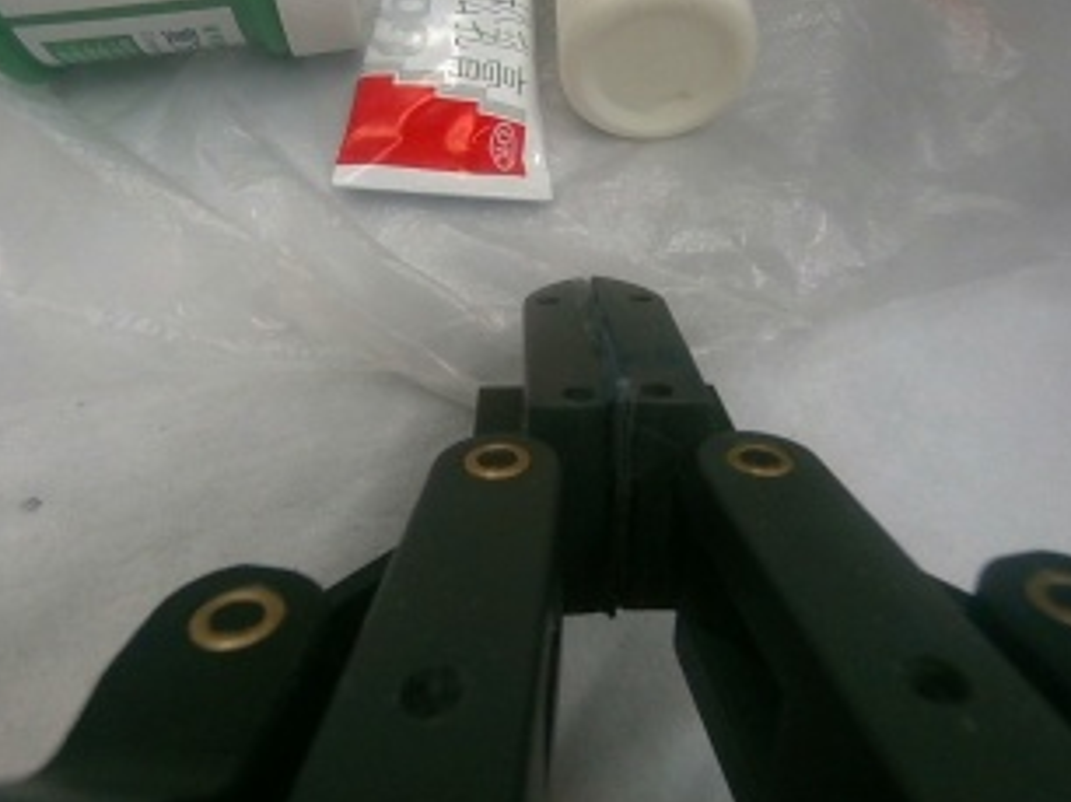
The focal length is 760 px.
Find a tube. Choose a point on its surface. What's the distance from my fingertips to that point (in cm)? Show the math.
Where the fingertips would meet: at (580, 363), depth ≈ 10.8 cm
Tube: at (453, 96), depth ≈ 12.4 cm
Forward = object depth − fingertip depth = 12.4 − 10.8 = 1.6 cm
Right of the fingertips ≈ -2.0 cm
Down from the fingertips ≈ -4.5 cm
Total distance = √(forward² + right² + down²) = √(1.6² + (-2.0)² + (-4.5)²) = 5.2 cm
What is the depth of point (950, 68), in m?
0.15
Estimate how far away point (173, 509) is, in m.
0.10
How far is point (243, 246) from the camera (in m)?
0.12
